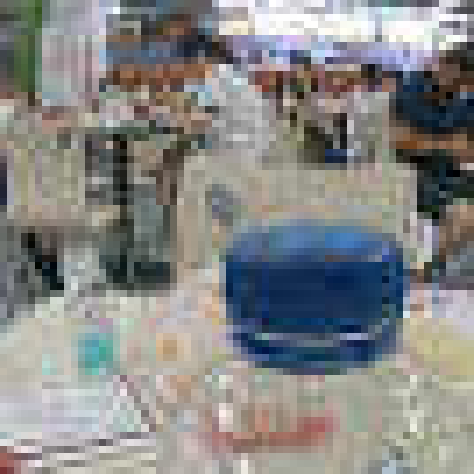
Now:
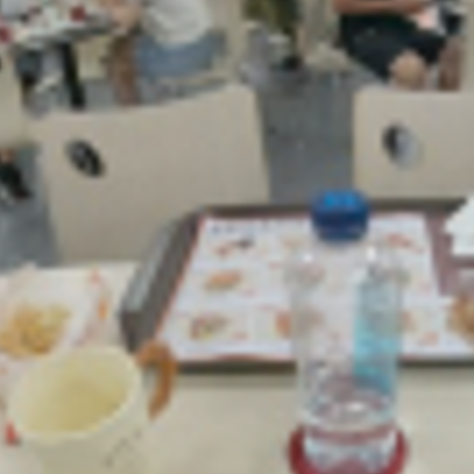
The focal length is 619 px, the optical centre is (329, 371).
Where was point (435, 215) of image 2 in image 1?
out of view
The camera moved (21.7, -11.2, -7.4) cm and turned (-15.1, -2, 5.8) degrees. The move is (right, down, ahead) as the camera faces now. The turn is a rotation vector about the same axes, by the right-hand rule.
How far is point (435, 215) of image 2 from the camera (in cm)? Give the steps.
Same point in image 1: out of view, so can't triangulate
Depth by eye ≈ 72.2 cm
